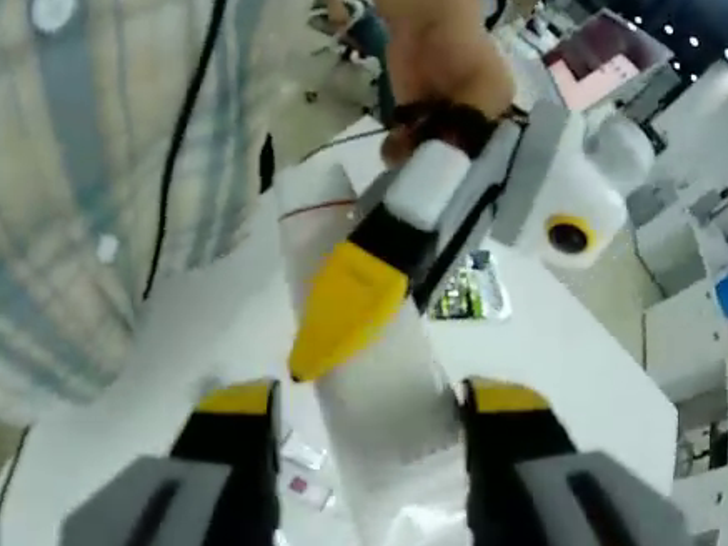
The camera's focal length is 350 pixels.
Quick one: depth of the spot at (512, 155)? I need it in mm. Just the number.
142
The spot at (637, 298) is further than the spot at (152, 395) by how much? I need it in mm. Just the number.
2048
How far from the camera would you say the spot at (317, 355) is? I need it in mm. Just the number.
111
